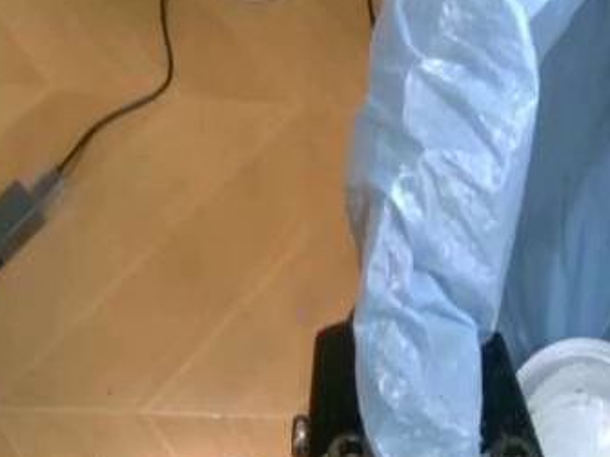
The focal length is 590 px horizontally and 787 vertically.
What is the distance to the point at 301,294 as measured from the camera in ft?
2.81

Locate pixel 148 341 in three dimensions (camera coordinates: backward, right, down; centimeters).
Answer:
(-82.0, -21.2, 11.7)

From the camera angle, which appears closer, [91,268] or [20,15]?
[91,268]

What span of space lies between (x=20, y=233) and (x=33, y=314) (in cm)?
9.0

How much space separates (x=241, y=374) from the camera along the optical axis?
807 millimetres

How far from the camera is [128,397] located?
790 mm

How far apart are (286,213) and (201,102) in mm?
202

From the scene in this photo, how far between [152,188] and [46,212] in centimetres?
14.9

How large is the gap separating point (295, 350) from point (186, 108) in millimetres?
350

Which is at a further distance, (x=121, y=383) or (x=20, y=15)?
(x=20, y=15)

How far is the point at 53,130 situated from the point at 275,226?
1.174 feet

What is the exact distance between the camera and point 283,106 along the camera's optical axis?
3.203ft

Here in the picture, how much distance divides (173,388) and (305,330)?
189 mm

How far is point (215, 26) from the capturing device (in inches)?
40.52

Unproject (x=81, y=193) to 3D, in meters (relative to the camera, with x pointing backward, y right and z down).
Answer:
(-0.902, -0.326, -0.036)

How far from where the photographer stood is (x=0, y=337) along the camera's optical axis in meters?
0.81

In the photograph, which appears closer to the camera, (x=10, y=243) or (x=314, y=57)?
(x=10, y=243)

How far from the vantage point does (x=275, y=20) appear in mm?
1041

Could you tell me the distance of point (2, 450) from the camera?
759 millimetres

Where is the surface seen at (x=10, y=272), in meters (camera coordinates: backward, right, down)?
(-0.851, -0.407, 0.048)

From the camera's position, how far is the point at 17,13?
1022 millimetres
